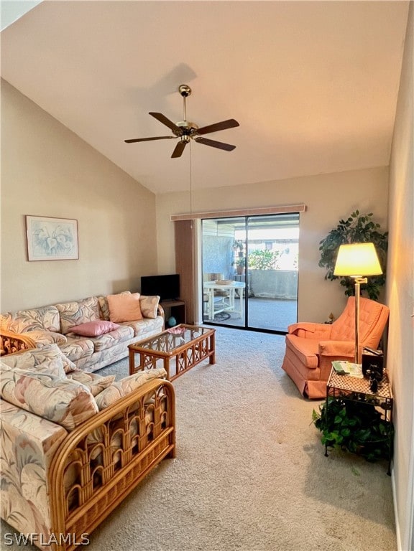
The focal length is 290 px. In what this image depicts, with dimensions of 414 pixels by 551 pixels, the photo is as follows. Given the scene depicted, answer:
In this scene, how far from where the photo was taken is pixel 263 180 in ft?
15.4

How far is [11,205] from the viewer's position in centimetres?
350

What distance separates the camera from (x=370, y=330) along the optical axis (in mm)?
2676

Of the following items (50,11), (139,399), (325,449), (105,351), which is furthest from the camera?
(105,351)

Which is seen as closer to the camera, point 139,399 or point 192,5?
point 139,399

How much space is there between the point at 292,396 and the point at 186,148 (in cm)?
360

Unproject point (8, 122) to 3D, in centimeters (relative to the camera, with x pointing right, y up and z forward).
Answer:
(-239, 185, 344)

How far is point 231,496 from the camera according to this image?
1723mm

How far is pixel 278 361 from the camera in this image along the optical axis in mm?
3719

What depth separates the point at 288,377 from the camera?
10.7ft

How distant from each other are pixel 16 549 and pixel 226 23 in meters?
3.70

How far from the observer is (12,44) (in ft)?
9.57

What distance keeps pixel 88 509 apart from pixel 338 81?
3714mm

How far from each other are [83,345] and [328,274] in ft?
11.1

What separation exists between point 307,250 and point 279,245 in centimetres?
54

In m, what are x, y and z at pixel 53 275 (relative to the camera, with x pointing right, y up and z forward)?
(-2.15, -0.01, 4.00)

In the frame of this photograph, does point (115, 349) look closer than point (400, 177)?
No

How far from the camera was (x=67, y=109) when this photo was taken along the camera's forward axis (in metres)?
3.74

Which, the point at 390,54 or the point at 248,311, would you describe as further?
the point at 248,311

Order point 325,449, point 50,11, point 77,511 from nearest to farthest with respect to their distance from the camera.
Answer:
point 77,511 < point 325,449 < point 50,11

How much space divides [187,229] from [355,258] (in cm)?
359

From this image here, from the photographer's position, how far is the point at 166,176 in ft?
16.6

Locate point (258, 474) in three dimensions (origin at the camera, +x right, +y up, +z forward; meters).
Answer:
(0.34, -1.32, 1.89)
